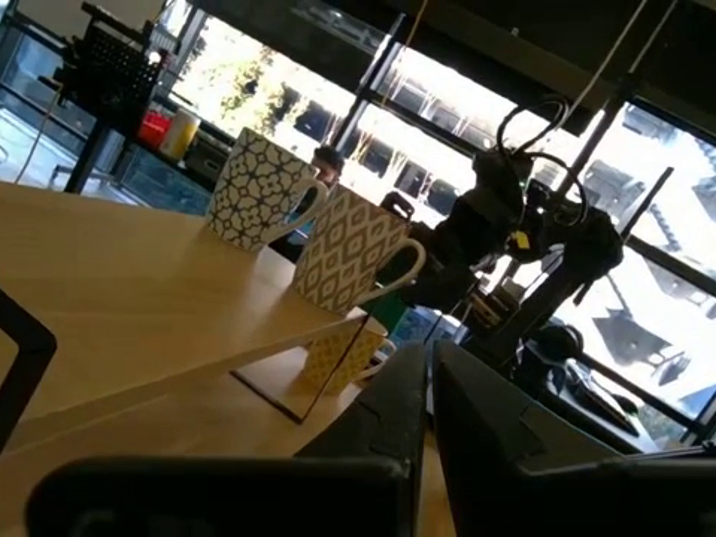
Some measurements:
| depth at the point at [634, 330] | 296.2 centimeters |
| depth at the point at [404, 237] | 46.0 centimeters |
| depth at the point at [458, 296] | 49.2 centimeters |
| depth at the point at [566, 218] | 66.5 centimeters |
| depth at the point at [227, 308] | 32.6 centimeters |
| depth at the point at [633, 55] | 273.9 centimeters |
